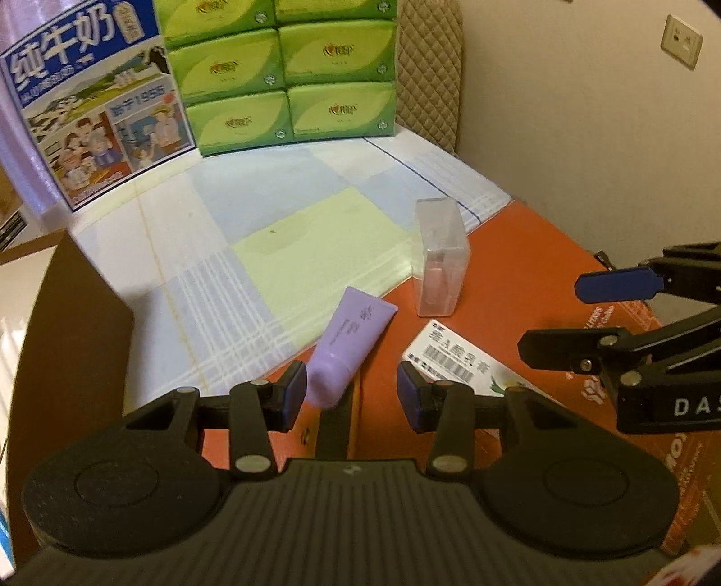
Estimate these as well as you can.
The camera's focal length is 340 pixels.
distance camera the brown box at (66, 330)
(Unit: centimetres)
approx. 16 centimetres
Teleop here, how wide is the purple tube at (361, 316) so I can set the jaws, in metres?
approx. 0.03 metres
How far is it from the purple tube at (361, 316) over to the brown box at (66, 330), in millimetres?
approx. 215 millimetres
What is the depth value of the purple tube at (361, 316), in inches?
approx. 10 inches
